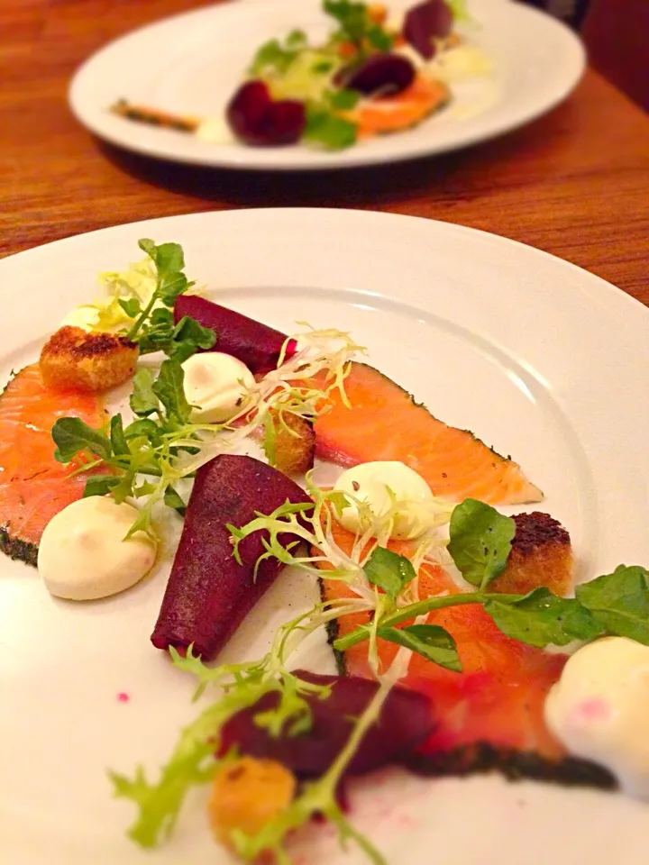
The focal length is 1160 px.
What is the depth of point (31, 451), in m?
0.36
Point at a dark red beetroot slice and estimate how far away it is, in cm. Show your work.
Position in the image: (336, 728)
Opposite edges: (221, 741), (434, 721)
Apparent size = sqrt((434 - 221)^2 + (741 - 721)^2) = 214 px
Actual size ≈ 4.9 cm
Depth = focal length * actual size / apparent size = 1160 * 4.9 / 214 = 26.6 cm
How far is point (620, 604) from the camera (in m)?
0.28
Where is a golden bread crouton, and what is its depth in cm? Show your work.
Position in the image: (86, 360)
Opposite edges: (40, 361), (137, 359)
Apparent size = sqrt((137 - 40)^2 + (361 - 359)^2) = 97 px
Actual size ≈ 3.2 cm
Depth = focal length * actual size / apparent size = 1160 * 3.2 / 97 = 38.3 cm
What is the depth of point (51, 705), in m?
0.29
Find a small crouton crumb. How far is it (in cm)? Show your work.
Position in the image: (249, 796)
Opposite edges: (211, 826), (285, 767)
Apparent size = sqrt((285 - 211)^2 + (826 - 767)^2) = 95 px
Actual size ≈ 2.0 cm
Depth = focal length * actual size / apparent size = 1160 * 2.0 / 95 = 24.4 cm
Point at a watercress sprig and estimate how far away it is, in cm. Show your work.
Position in the image: (135, 443)
Opposite edges: (86, 496), (182, 369)
Apparent size = sqrt((182 - 86)^2 + (496 - 369)^2) = 159 px
Actual size ≈ 4.7 cm
Depth = focal length * actual size / apparent size = 1160 * 4.7 / 159 = 34.3 cm
